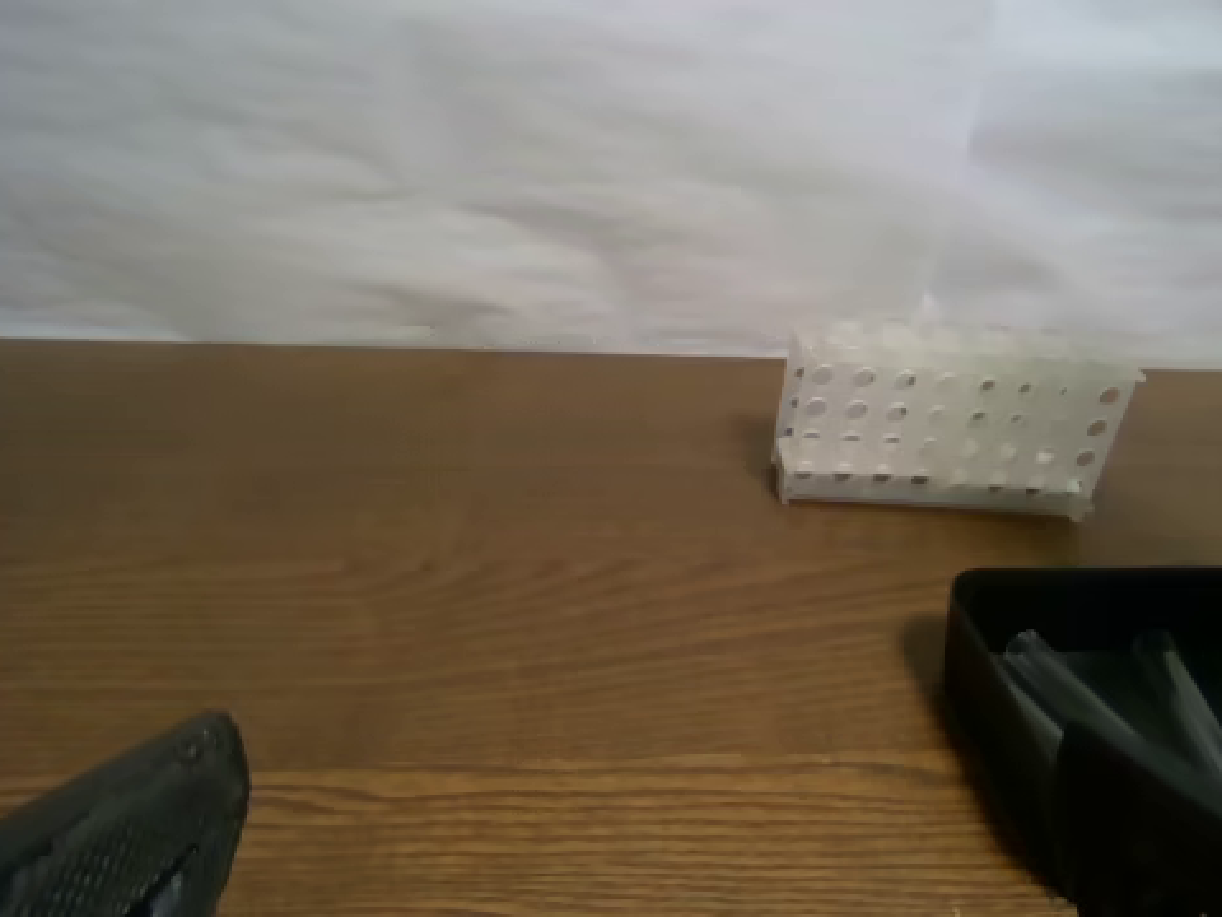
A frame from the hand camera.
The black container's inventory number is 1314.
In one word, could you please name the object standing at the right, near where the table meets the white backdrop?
Rack
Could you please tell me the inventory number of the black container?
It is 1314.
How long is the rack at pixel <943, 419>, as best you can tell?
19.2 centimetres
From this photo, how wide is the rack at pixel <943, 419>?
10.2 centimetres
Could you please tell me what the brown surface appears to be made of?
It appears to be made of wood, judging by its visible grain.
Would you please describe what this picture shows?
A white perforated rack and a black bin holding clear tubes sit on a brown wood-grain tabletop in front of a wrinkled white backdrop, with dark gripper fingers at the lower edges.
